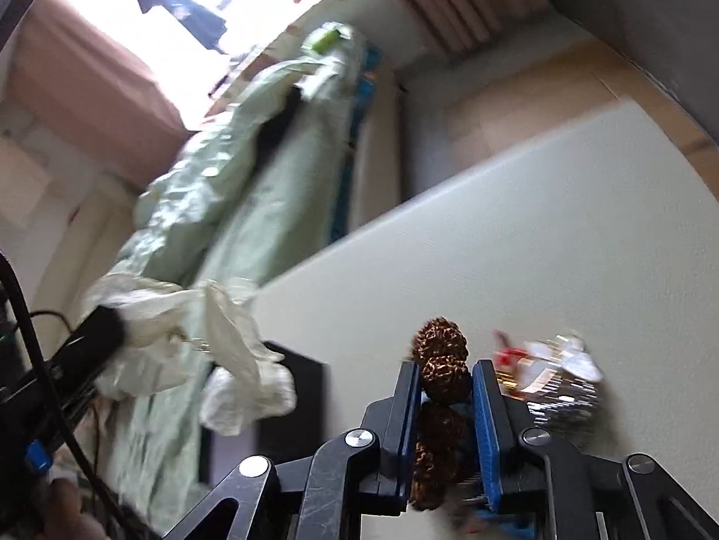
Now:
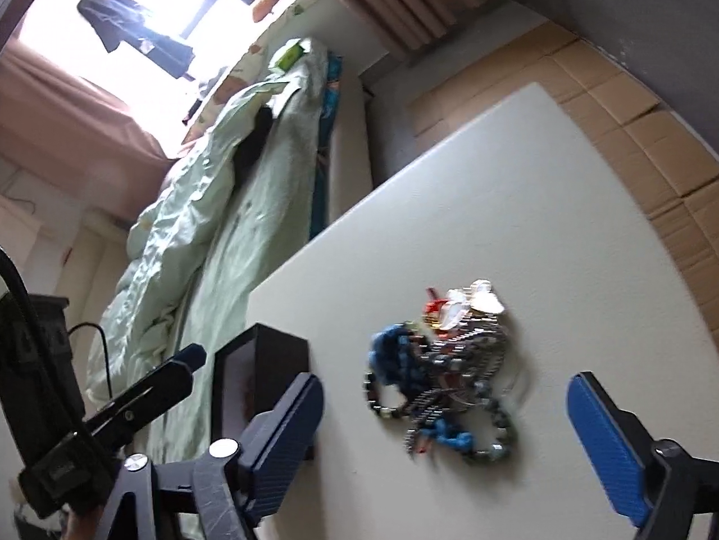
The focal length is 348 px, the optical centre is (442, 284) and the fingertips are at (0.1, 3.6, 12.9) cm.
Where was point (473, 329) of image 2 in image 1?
[560, 396]
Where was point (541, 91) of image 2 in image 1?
[641, 108]
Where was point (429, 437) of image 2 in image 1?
[483, 520]
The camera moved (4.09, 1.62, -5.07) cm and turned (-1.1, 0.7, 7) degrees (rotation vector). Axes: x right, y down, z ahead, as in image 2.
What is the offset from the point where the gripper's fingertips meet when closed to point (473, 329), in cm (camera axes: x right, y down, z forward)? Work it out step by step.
Same point in image 1: (560, 396)
Lens distortion: too large to triangulate
Estimated depth: about 20.1 cm
Right of the camera = (x - centre x) * depth / focal length = (473 - 442) * 20.1 / 348 = 1.8 cm
Down from the camera = (y - centre y) * depth / focal length = (329 - 284) * 20.1 / 348 = 2.6 cm
Offset = (right, down, depth) - fingertips = (1.8, 2.6, 20.1) - (0.1, 3.6, 12.9) = (1.7, -1.0, 7.2) cm
Between the fingers? no
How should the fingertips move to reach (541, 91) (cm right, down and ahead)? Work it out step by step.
Same point in image 1: (641, 108)
Lens distortion: too large to triangulate
Estimated depth: about 24.5 cm
Right of the camera: about 8.1 cm
Down from the camera: about -15.8 cm
Offset = (right, down, depth) - fingertips = (8.1, -15.8, 24.5) - (0.1, 3.6, 12.9) = (8.0, -19.4, 11.6) cm
Between the fingers? no
